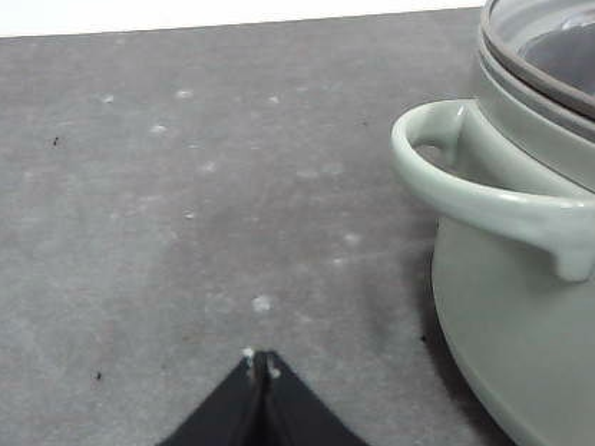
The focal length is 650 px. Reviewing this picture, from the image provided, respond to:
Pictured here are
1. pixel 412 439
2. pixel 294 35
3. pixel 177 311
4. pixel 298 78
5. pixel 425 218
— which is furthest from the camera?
pixel 294 35

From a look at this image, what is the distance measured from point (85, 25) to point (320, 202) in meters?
0.45

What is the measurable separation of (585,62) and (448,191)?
0.15 meters

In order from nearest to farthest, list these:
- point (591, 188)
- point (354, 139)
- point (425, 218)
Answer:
1. point (591, 188)
2. point (425, 218)
3. point (354, 139)

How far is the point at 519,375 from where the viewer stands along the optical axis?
8.40 inches

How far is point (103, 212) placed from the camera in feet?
1.30

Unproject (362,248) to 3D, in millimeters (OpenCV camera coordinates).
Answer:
(35, 14, 360)

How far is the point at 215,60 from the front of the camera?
63.0 centimetres

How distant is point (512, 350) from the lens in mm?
214

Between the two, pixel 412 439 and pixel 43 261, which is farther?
pixel 43 261

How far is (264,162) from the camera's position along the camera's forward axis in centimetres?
45.0

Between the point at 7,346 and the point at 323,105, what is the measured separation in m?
0.32

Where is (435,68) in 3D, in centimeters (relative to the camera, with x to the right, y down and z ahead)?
(12.2, -13.8, 59.2)

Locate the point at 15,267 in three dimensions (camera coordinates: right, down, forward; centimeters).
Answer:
(-15.5, 2.4, 35.0)

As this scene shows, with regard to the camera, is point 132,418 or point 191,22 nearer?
point 132,418

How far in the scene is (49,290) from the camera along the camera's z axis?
332 mm

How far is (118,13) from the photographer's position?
715mm

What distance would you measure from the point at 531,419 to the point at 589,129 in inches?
3.86

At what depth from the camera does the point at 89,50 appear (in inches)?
26.26

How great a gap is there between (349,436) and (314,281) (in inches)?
9.51

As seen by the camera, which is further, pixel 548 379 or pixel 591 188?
pixel 548 379

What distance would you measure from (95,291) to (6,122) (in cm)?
25.5

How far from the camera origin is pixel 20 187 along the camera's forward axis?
42.6cm
